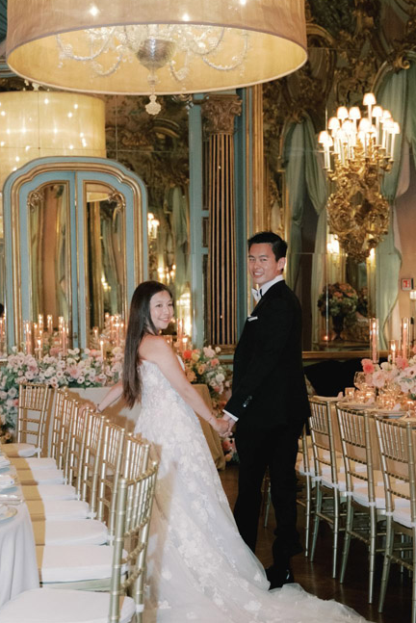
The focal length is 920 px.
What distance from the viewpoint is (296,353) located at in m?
5.10

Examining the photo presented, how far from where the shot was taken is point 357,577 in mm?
5426

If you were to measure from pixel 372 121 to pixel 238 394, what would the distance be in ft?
23.5

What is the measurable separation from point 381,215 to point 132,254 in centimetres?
308

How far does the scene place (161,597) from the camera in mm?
4232

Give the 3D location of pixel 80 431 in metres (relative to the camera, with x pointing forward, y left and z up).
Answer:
(4.75, 0.67, -0.63)

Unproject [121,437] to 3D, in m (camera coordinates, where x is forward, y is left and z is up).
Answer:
(3.79, 0.36, -0.53)

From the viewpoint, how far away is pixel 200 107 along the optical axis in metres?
10.6

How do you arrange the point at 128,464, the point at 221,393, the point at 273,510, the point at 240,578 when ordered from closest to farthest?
the point at 128,464
the point at 240,578
the point at 273,510
the point at 221,393

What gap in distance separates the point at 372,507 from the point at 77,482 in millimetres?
1612

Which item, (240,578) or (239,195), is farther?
(239,195)

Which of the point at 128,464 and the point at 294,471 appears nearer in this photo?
the point at 128,464

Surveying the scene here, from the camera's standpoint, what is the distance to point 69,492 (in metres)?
4.86

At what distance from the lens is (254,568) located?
4.59m

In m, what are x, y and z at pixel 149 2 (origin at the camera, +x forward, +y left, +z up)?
(3.61, 0.23, 1.19)

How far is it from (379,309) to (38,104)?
4651mm

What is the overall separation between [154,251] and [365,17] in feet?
12.6

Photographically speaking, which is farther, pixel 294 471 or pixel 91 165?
pixel 91 165

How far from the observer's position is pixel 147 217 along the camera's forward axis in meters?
10.5

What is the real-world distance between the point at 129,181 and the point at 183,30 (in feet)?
20.4

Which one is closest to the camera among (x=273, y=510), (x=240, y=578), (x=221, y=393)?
(x=240, y=578)

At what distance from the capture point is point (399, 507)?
4.88m

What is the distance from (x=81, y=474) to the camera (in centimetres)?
476
